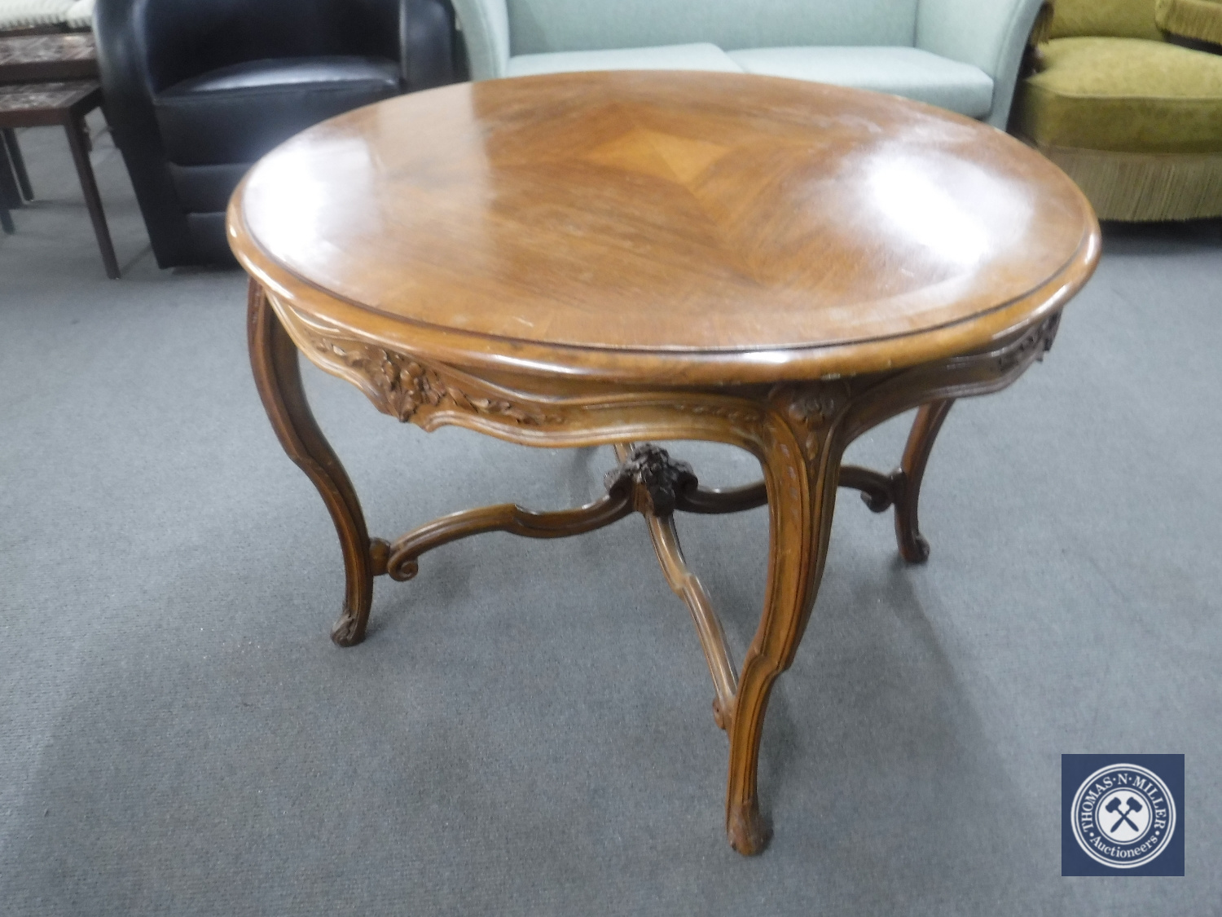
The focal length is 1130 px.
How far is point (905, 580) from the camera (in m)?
2.012
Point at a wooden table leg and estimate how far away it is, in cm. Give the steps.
Pixel: (781, 608)
Edges: (737, 850), (814, 432)
Apparent size = sqrt((814 - 737)**2 + (850 - 432)**2) = 425 px
Actual size ~ 48.7 cm
Depth = focal length * actual size / apparent size = 1130 * 48.7 / 425 = 129.5 cm
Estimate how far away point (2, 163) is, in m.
3.482
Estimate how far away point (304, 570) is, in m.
2.033
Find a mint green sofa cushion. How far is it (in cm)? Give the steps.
Pixel: (879, 72)
Edges: (730, 53), (991, 90)
Apparent size = sqrt((991 - 730)**2 + (90 - 53)**2) = 264 px
Actual size ~ 72.8 cm
Depth = focal length * actual size / apparent size = 1130 * 72.8 / 264 = 311.6 cm
